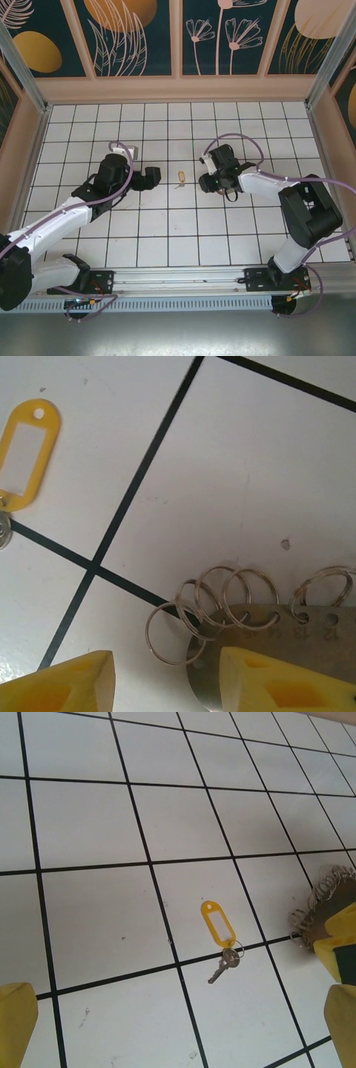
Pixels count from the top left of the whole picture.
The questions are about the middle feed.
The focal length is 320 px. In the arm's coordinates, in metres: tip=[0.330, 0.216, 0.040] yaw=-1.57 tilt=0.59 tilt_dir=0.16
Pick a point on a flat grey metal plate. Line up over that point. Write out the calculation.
Flat grey metal plate: pixel (321, 645)
Going straight down, the gripper lands at: (173, 646)
Offset right in the image ≈ 0.054 m
Offset up in the image ≈ 0.000 m
Image right, in the arm's axes = (cos(yaw), sin(yaw)) = (cos(-1.57), sin(-1.57)) = (0.001, -1.000)
Image up, in the arm's axes = (-sin(yaw), cos(yaw)) = (1.000, 0.001)
Move = offset right × image right + offset up × image up = 0.054 × (0.001, -1.000) + 0.000 × (1.000, 0.001) = (0.000, -0.054) m
Target = tip + move = (0.330, 0.216) + (0.000, -0.054) = (0.330, 0.162) m
Distance to move = √(0.000² + (-0.054)²) = 0.054 m
Already lined up (within 0.02 m)? 0.054 ≥ 0.02, so no
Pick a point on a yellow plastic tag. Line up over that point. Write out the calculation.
Yellow plastic tag: pixel (22, 450)
Going straight down, the gripper lands at: (173, 646)
Offset right in the image ≈ -0.062 m
Offset up in the image ≈ 0.080 m
Image right, in the arm's axes = (cos(yaw), sin(yaw)) = (cos(-1.57), sin(-1.57)) = (0.001, -1.000)
Image up, in the arm's axes = (-sin(yaw), cos(yaw)) = (1.000, 0.001)
Move = offset right × image right + offset up × image up = -0.062 × (0.001, -1.000) + 0.080 × (1.000, 0.001) = (0.080, 0.062) m
Target = tip + move = (0.330, 0.216) + (0.080, 0.062) = (0.410, 0.278) m
Distance to move = √(0.080² + 0.062²) = 0.101 m
Already lined up (within 0.02 m)? 0.101 ≥ 0.02, so no
